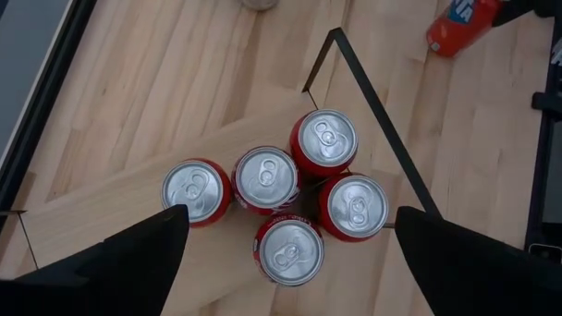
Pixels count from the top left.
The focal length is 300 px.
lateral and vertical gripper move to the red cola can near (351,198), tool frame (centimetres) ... 6.3 right and 5.9 down
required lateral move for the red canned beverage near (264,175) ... left
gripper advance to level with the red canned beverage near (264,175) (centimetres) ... 15.1
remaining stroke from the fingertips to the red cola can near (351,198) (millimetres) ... 143
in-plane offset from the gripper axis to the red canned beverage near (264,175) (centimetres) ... 1.4 left and 4.0 down
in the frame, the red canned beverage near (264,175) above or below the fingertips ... above
